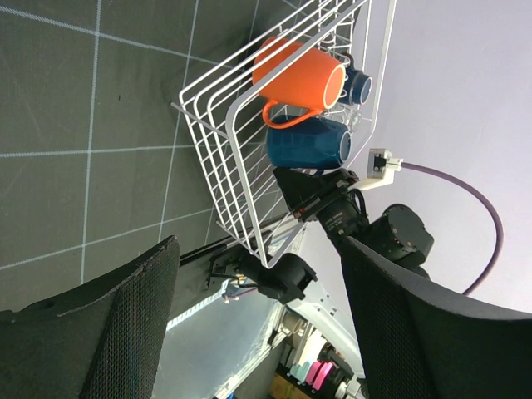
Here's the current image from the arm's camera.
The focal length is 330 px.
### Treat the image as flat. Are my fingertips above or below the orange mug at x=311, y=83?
Below.

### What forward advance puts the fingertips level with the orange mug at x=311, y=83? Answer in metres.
0.286 metres.

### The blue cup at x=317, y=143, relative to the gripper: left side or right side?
Right.

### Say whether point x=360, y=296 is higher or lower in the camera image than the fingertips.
Lower.

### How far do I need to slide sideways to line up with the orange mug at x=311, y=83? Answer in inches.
Right: 2.4 inches.

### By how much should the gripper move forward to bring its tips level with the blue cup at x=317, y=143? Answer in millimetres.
276 millimetres.

